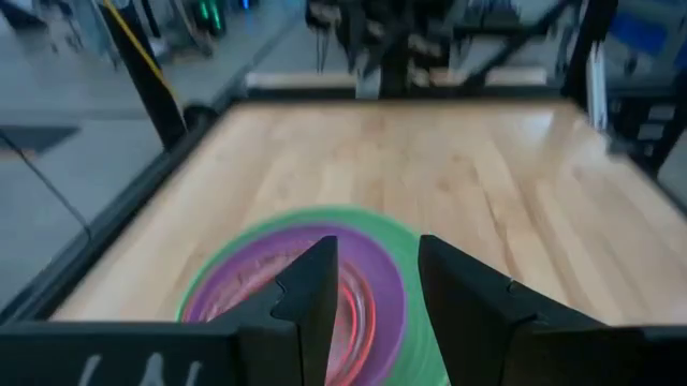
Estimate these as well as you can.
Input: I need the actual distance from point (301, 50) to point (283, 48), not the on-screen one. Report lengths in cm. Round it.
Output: Approx. 27 cm.
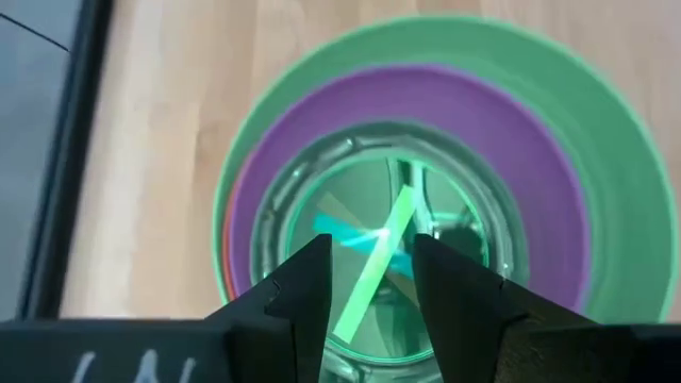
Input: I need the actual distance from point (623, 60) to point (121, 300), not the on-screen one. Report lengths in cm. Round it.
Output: Approx. 41 cm.
